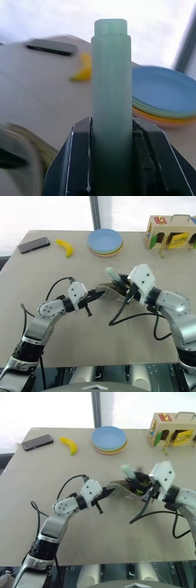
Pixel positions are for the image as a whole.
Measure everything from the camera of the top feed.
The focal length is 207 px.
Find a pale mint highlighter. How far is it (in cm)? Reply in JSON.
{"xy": [111, 84], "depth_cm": 7.7}
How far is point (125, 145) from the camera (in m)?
0.08
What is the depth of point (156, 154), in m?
0.07
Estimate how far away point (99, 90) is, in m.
0.08
